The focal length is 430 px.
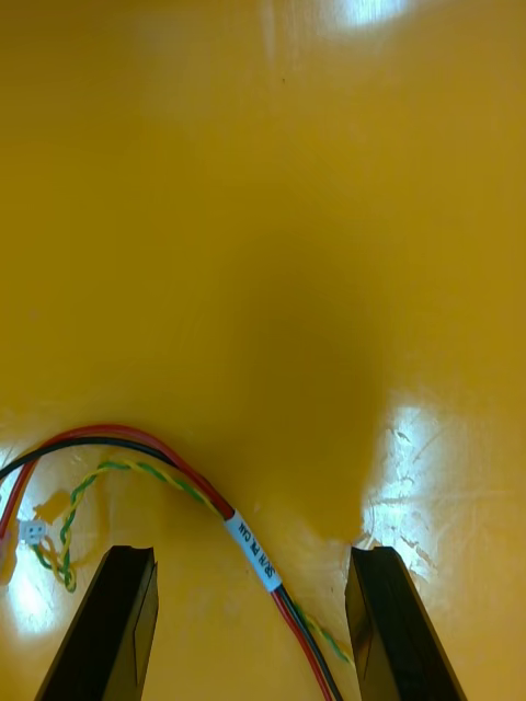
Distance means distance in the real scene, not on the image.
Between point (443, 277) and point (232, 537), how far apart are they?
0.083m

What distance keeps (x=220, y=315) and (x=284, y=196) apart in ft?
0.098

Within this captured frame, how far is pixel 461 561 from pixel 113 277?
0.115m

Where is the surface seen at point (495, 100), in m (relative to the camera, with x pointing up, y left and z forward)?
(0.052, -0.051, 0.090)

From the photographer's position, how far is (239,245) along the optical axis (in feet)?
0.317

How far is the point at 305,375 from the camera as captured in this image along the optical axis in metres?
0.103

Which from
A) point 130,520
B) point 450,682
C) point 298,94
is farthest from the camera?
point 130,520

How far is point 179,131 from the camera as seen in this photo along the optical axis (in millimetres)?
92

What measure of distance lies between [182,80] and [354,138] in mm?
38

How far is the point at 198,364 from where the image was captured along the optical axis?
0.103m

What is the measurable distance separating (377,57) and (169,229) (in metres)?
0.056

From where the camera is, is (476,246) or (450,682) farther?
(476,246)

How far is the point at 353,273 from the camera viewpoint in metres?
0.098

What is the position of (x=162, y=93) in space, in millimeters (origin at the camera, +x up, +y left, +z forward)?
(54, 19, 90)

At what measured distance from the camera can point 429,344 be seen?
101 mm

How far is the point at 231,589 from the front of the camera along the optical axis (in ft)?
0.383

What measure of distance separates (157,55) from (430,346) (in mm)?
87

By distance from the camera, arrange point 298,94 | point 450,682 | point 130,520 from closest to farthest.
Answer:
1. point 450,682
2. point 298,94
3. point 130,520

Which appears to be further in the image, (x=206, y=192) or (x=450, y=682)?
(x=206, y=192)

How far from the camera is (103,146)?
0.092 meters

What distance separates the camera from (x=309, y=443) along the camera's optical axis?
107 mm

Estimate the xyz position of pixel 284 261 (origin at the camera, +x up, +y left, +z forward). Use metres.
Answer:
(0.020, -0.007, 0.097)
